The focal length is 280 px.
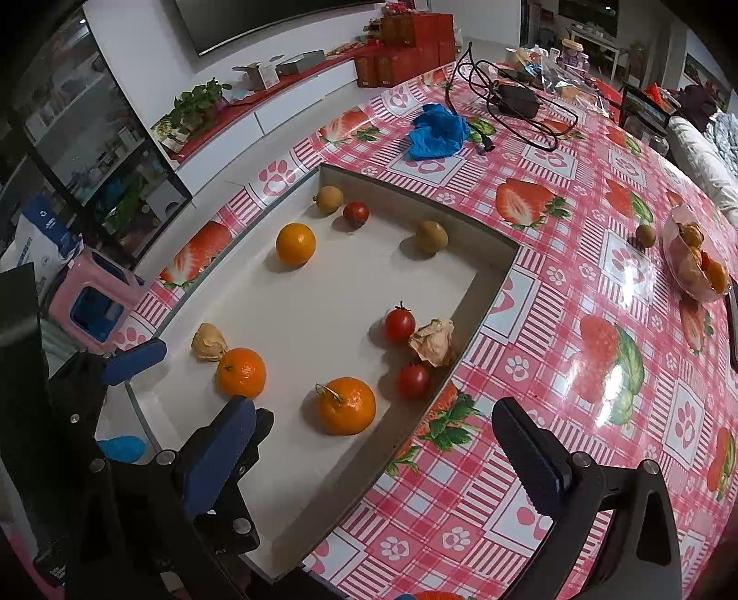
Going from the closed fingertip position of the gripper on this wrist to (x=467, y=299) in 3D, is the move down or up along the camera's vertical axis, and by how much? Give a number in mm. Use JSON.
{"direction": "up", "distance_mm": 49}

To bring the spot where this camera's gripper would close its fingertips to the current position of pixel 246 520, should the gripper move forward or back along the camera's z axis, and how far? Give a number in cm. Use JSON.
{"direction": "back", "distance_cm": 4.7}

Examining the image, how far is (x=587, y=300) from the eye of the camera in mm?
191

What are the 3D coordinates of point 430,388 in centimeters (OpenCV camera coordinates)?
(3.6, 4.5, 16.9)

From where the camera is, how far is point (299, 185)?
250 millimetres

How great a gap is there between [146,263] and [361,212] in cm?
138.9

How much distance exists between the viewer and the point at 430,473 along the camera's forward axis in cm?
16.0

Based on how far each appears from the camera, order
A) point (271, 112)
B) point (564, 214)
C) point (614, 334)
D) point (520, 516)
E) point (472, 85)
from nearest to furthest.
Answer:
point (520, 516) → point (614, 334) → point (564, 214) → point (472, 85) → point (271, 112)

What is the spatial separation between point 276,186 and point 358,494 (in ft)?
0.981

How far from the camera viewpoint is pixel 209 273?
0.217 m

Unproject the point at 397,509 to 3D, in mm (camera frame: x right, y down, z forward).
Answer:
(16, 124, 152)

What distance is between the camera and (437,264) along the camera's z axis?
22.3cm

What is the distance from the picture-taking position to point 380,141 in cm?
31.9

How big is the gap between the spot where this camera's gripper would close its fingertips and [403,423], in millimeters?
59

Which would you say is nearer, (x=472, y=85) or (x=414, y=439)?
(x=414, y=439)

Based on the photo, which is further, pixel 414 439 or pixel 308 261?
pixel 308 261

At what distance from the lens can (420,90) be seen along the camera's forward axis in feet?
1.187

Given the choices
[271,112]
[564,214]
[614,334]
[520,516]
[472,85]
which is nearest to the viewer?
[520,516]

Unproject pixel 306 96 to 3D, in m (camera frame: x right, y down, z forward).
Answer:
(-0.410, -1.383, 1.367)

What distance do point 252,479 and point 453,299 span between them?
0.200 m

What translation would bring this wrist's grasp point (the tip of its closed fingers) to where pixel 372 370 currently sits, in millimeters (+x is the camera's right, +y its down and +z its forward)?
(-1, 1, 63)

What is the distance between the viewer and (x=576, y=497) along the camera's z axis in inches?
1.87

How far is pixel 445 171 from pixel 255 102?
1511 millimetres

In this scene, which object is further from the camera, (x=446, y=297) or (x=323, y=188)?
(x=323, y=188)

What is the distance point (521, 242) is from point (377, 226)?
0.433 ft

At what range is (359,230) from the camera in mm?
250

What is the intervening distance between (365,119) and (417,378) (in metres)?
0.344
